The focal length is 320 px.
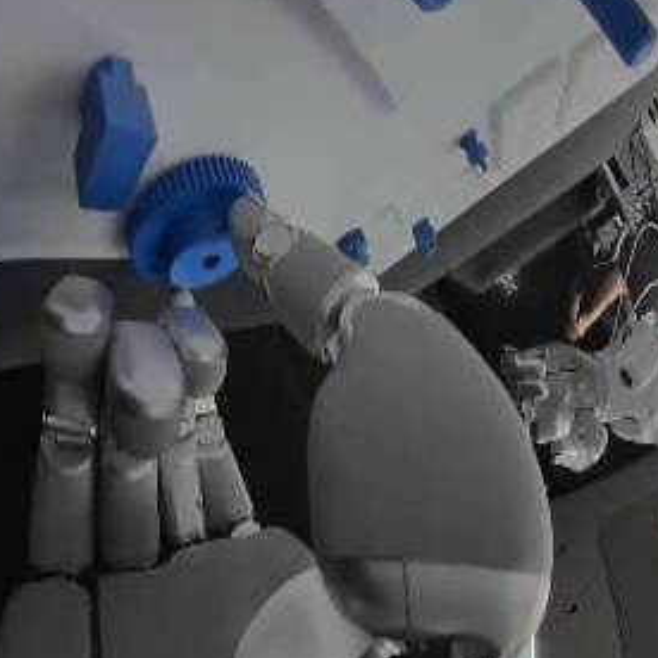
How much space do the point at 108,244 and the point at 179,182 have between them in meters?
0.043

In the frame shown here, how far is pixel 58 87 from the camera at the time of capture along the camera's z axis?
2.04 inches

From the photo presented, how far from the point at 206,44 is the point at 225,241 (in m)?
0.058

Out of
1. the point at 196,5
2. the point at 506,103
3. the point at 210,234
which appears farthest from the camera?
the point at 506,103

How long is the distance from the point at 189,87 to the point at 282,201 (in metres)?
0.081

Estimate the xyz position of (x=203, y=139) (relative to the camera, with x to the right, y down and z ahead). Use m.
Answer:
(-0.040, -0.053, 0.098)

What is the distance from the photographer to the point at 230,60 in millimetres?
78

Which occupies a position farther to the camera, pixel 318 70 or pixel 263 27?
pixel 318 70

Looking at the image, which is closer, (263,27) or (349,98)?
(263,27)

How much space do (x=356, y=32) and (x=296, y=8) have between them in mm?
17

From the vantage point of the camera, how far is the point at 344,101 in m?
0.117

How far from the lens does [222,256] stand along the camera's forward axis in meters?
0.125

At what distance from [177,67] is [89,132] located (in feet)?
0.097

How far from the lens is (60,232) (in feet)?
0.289

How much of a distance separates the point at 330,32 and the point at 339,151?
59mm

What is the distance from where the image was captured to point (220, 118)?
0.094 metres

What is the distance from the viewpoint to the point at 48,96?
52 millimetres

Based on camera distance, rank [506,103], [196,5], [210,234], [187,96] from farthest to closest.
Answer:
[506,103] → [210,234] → [187,96] → [196,5]

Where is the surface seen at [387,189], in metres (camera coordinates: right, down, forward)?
(0.040, -0.072, 0.205)

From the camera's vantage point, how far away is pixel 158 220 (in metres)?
0.100

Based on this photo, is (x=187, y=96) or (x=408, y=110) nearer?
(x=187, y=96)

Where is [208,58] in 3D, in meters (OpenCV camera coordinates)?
(-0.030, -0.061, 0.073)

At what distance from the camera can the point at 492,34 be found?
0.368ft
